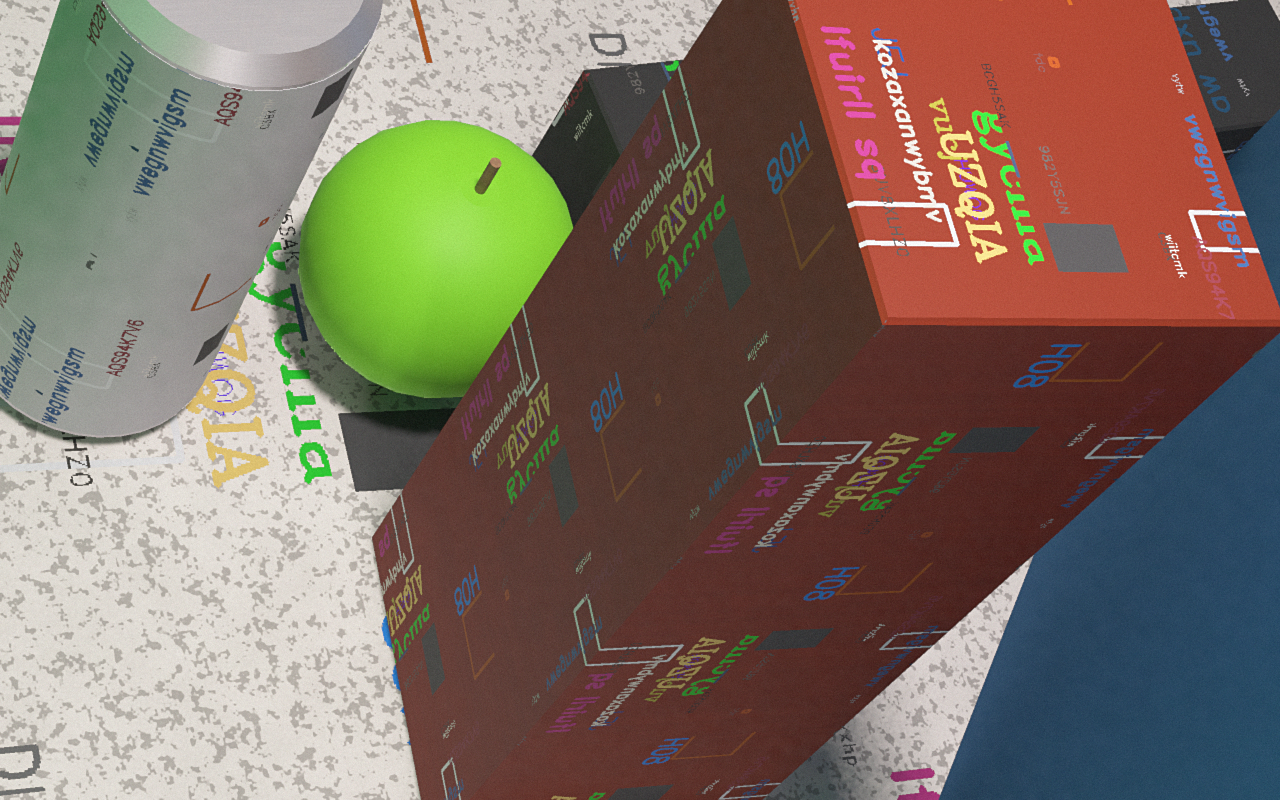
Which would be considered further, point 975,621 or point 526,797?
point 975,621

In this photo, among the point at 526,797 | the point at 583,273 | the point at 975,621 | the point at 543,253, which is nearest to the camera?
the point at 583,273

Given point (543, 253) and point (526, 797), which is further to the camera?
point (543, 253)

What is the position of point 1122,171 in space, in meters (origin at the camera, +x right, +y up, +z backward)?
(0.073, 0.035, -0.408)

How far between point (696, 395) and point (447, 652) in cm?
12.3

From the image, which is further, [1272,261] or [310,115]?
[1272,261]

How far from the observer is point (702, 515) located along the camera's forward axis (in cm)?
42.8

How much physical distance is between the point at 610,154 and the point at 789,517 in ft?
0.59

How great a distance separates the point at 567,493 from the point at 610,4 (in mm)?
229

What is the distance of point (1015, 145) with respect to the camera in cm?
40.2

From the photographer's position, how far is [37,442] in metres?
0.55

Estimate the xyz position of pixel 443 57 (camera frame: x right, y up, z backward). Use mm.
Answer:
(-47, 82, -645)

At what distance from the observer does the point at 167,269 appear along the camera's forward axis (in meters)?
0.50

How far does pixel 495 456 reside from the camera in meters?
0.51

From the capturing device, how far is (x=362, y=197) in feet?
1.82

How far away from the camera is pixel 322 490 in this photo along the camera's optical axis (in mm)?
573

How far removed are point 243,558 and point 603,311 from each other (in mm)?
132

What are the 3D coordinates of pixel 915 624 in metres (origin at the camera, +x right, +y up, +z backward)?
(0.050, -0.041, -0.487)

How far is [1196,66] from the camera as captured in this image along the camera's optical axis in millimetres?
673

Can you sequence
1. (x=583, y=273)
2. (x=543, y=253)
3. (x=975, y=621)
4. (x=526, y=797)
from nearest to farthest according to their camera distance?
(x=583, y=273) → (x=526, y=797) → (x=543, y=253) → (x=975, y=621)

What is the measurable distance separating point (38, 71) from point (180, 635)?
0.398ft

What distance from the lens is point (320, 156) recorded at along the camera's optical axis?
2.023ft

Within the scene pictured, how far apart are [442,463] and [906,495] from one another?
0.13 metres
